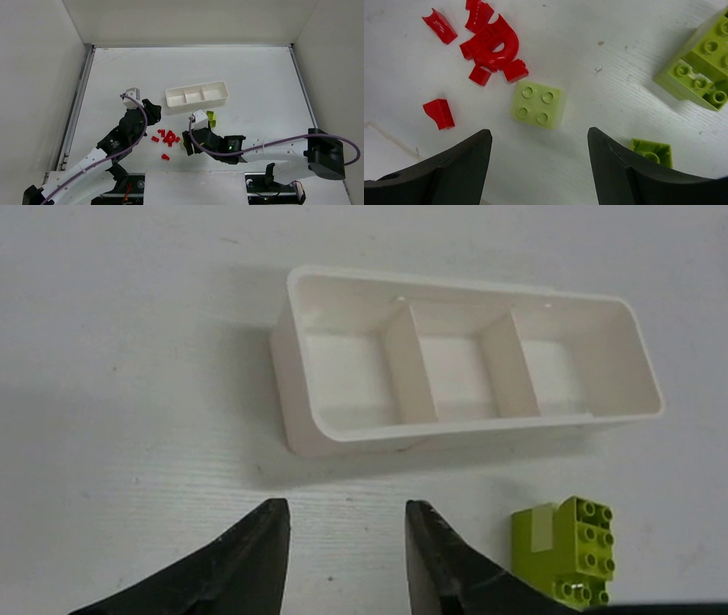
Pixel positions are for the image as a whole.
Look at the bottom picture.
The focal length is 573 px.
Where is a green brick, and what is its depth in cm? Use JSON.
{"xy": [571, 551], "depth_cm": 34.2}
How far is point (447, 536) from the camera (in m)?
0.115
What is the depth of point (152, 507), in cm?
28.7
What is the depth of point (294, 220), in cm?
38.2
